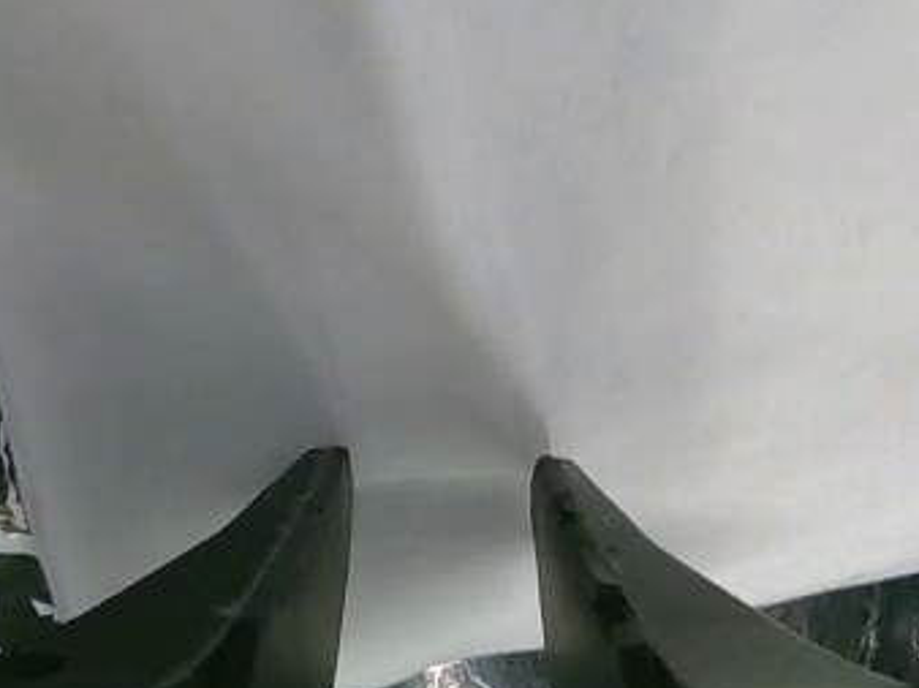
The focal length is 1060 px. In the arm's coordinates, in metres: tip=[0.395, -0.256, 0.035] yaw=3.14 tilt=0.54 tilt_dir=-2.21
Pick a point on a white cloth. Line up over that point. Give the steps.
White cloth: at (749, 96)
Going straight down, the gripper lands at: (424, 459)
Offset right in the image ≈ 0.048 m
Offset up in the image ≈ 0.050 m
Image right, in the arm's axes = (cos(yaw), sin(yaw)) = (cos(3.14), sin(3.14)) = (-1.000, 0.002)
Image up, in the arm's axes = (-sin(yaw), cos(yaw)) = (-0.002, -1.000)
Move = offset right × image right + offset up × image up = 0.048 × (-1.000, 0.002) + 0.050 × (-0.002, -1.000) = (-0.048, -0.050) m
New position = tip + move = (0.395, -0.256) + (-0.048, -0.050) = (0.347, -0.306) m
Length of the move = √((-0.048)² + (-0.050)²) = 0.069 m
Already lined up (within 0.02 m)? 0.069 ≥ 0.02, so no
